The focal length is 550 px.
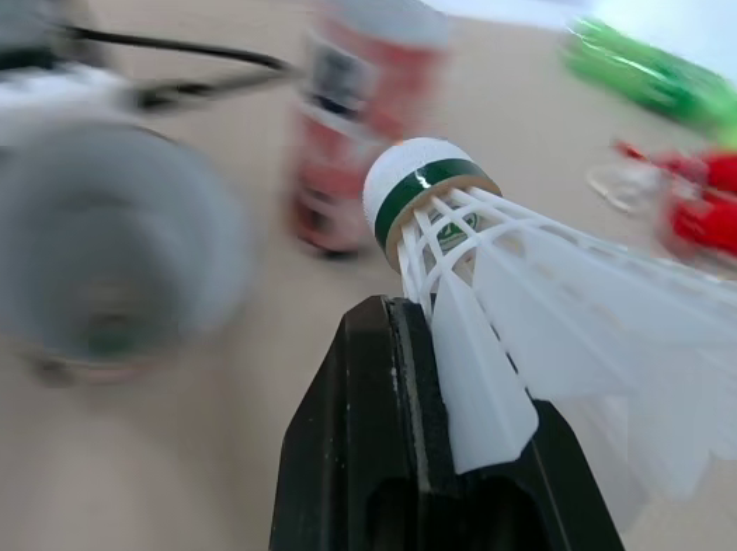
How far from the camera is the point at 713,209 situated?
456mm

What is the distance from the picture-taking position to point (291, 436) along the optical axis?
66mm

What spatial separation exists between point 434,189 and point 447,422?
5.0cm

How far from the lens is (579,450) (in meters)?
0.063

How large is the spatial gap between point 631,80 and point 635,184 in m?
0.223

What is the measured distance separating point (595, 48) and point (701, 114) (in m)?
0.149

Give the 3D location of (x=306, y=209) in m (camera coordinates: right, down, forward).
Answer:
(-0.036, -0.038, 0.319)

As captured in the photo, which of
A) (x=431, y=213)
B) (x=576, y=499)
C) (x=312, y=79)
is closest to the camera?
(x=576, y=499)

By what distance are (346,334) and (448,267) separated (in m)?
0.019

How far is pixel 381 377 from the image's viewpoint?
0.065 metres

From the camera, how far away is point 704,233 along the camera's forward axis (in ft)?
1.484

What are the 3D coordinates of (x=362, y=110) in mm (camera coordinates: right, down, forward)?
(-3, -83, 272)

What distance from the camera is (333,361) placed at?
71 millimetres

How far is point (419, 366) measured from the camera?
0.220 feet

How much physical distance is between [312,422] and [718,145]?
2.177ft

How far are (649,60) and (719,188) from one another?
0.209 m

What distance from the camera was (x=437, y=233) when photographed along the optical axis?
0.091 metres

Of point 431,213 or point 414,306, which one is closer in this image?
point 414,306

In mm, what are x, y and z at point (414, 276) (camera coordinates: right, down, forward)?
(7, 0, 88)

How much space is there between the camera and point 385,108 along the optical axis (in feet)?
0.901

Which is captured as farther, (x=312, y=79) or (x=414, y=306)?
(x=312, y=79)

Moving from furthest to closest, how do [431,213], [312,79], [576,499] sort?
[312,79] → [431,213] → [576,499]

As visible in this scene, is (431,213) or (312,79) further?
(312,79)
